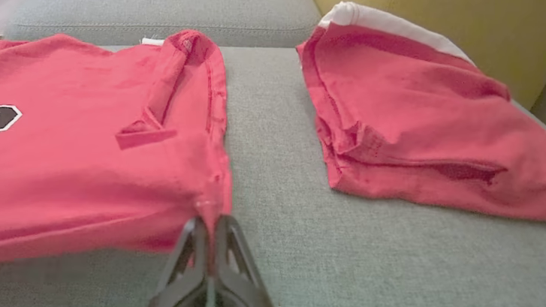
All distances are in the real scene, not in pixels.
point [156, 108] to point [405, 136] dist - 15 centimetres
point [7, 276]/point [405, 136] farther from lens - point [405, 136]
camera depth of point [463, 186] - 23 centimetres
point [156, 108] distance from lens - 24 centimetres
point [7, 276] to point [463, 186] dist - 25 centimetres
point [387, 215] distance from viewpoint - 22 centimetres
